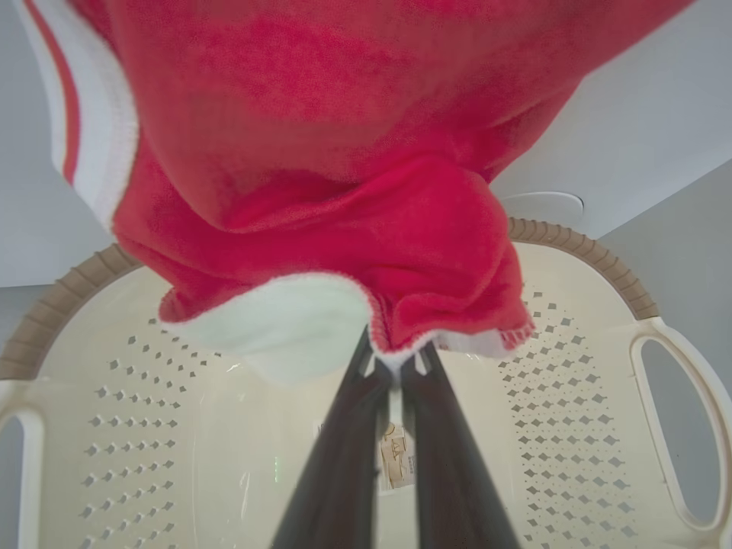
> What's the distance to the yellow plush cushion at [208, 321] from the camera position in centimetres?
I don't see the yellow plush cushion anywhere in the frame.
> Which is the closer of the two, point [548, 498] or point [730, 302]?
point [548, 498]
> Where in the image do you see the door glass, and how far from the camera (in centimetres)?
I don't see the door glass anywhere in the frame.
> Point to the basket.
[581, 427]
